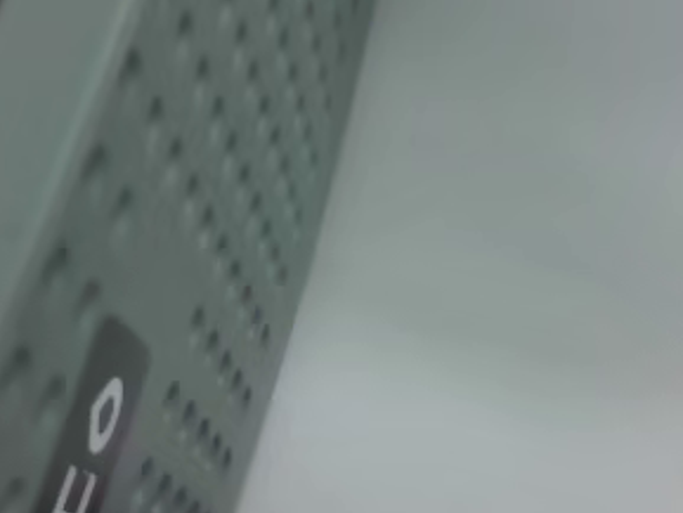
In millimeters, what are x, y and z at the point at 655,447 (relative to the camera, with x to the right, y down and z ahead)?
(53, 33, 249)

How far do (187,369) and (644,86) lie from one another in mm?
125

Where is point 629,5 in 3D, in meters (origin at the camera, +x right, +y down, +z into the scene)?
(0.055, -0.048, 0.277)

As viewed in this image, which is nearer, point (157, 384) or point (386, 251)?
point (157, 384)

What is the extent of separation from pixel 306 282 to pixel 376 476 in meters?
0.04

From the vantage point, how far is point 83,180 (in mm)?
128

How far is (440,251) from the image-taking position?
26.4cm

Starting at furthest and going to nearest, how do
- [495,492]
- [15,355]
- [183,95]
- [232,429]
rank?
[495,492], [232,429], [183,95], [15,355]

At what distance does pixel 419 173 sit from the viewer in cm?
26.9

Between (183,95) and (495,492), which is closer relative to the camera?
(183,95)

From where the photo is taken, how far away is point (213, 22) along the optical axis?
15.7cm

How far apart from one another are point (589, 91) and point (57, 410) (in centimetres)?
16.0

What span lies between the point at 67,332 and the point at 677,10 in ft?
0.58

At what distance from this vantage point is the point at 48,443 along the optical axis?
0.14 metres

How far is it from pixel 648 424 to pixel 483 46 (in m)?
0.08

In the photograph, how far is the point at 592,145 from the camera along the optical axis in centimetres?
26.8

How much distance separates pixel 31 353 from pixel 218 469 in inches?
3.70

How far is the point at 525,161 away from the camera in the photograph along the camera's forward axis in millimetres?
268

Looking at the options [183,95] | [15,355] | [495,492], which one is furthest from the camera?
[495,492]

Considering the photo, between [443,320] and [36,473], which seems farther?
[443,320]

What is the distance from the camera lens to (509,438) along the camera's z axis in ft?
0.82

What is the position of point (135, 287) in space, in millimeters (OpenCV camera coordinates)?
(-22, 3, 152)

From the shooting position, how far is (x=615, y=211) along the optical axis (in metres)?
0.26
